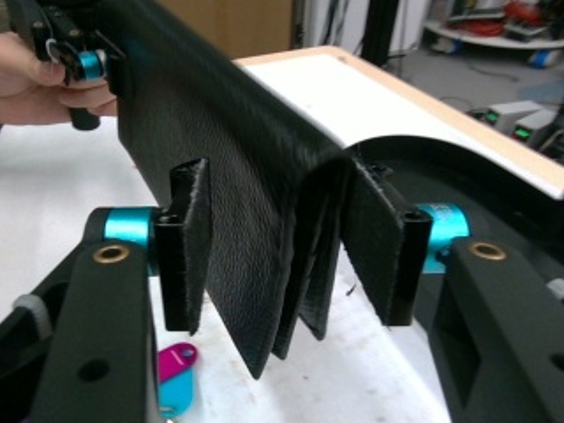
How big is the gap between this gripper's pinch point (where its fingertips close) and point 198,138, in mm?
60

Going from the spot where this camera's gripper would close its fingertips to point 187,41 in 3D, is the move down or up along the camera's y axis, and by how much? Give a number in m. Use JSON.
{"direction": "up", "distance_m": 0.077}

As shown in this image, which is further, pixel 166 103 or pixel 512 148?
pixel 512 148

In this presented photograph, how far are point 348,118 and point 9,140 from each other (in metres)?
0.405

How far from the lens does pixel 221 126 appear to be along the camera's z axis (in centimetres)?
13.4

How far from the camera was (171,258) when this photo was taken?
0.255 ft

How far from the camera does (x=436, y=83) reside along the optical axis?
7.261 ft

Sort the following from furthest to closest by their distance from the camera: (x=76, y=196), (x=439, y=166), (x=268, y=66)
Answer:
1. (x=268, y=66)
2. (x=439, y=166)
3. (x=76, y=196)

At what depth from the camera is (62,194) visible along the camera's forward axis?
34.6cm

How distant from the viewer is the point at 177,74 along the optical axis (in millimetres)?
154

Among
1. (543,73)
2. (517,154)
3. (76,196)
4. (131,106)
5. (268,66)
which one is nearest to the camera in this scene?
(131,106)

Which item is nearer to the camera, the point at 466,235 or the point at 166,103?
the point at 466,235

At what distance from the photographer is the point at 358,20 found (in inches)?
68.39

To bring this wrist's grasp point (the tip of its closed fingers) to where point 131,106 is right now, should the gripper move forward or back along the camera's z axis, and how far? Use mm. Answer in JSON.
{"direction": "forward", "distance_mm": 91}

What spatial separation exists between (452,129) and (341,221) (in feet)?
1.351

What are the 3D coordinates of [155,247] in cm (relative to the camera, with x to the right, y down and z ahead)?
(-2.7, 0.8, 7.9)

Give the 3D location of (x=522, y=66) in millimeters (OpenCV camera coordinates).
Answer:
(1445, -881, 2447)

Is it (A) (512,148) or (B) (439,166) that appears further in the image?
(A) (512,148)

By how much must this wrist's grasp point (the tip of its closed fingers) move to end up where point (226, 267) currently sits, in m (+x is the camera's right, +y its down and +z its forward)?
(-0.021, 0.016, 0.038)

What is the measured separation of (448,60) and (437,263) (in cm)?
277.8

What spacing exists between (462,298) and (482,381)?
0.014 m

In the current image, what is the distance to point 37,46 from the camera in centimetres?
20.4

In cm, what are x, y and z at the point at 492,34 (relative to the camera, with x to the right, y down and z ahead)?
(129.3, -109.7, 248.4)

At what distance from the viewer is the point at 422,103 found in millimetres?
538

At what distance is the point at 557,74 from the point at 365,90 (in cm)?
240.5

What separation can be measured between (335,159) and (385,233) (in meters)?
0.025

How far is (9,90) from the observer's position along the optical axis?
0.902 feet
